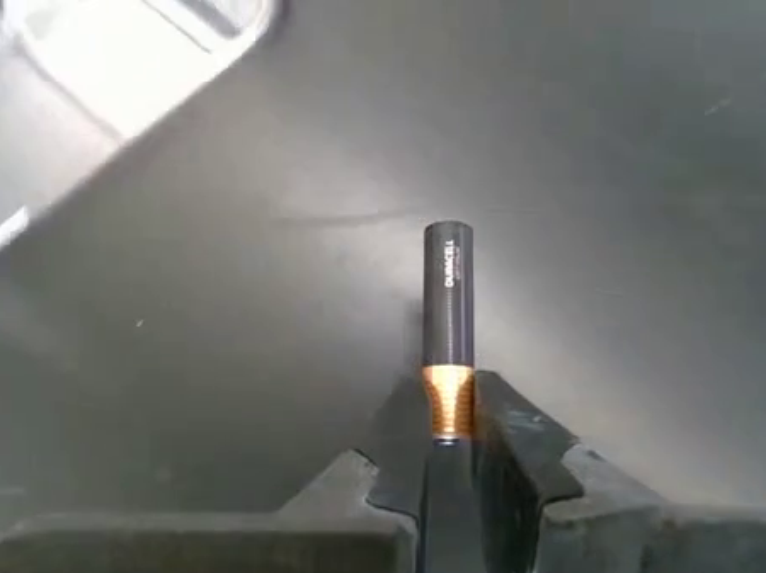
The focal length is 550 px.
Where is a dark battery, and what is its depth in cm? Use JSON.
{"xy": [448, 315], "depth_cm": 9.8}
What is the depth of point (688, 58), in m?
0.161
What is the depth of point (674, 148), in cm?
15.5
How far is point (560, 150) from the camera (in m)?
0.155
